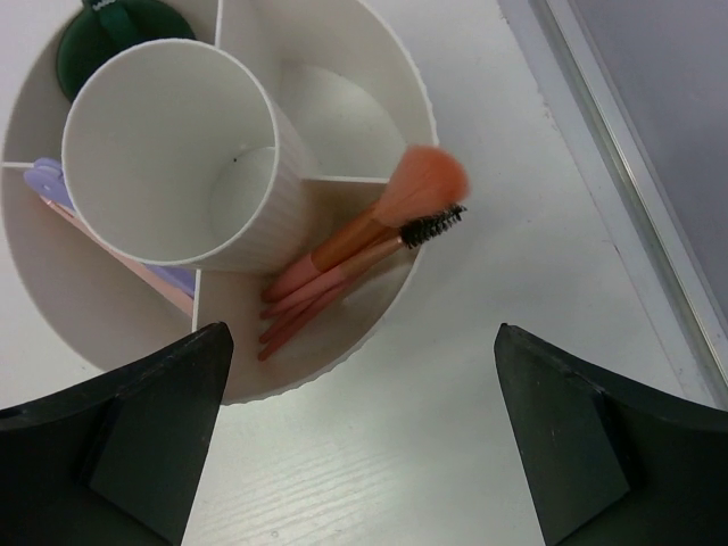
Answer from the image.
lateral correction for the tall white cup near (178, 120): Left
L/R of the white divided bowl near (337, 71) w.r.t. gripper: Left
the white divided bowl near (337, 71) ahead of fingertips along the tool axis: 12.6 centimetres
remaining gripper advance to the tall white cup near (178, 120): 5.4 centimetres
